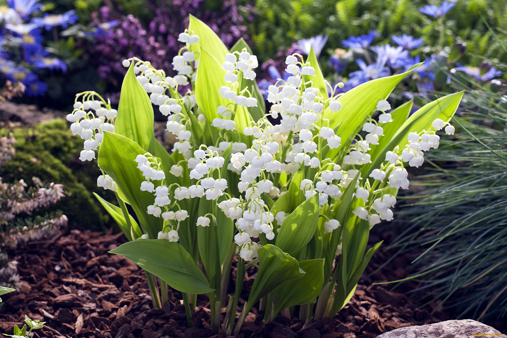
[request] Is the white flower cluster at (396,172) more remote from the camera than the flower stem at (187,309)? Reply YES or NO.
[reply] NO
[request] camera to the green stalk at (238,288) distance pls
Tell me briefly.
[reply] About 34.6 cm.
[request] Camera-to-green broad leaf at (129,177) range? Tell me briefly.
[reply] Around 33.7 cm.
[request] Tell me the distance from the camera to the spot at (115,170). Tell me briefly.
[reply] Looks like 33.0 cm.
